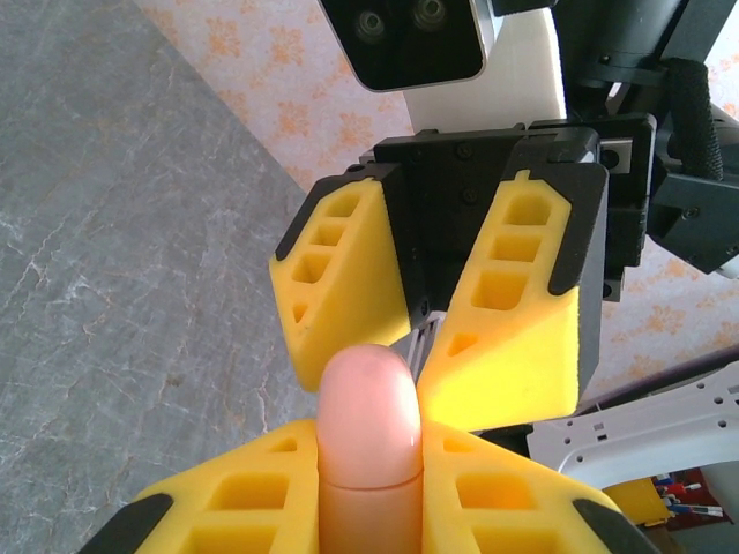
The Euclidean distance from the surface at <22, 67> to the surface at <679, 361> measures 90 cm.
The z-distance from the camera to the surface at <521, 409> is 10 cm.
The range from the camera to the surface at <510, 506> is 7 cm.
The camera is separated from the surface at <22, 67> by 40 cm.
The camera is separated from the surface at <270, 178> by 60 cm.
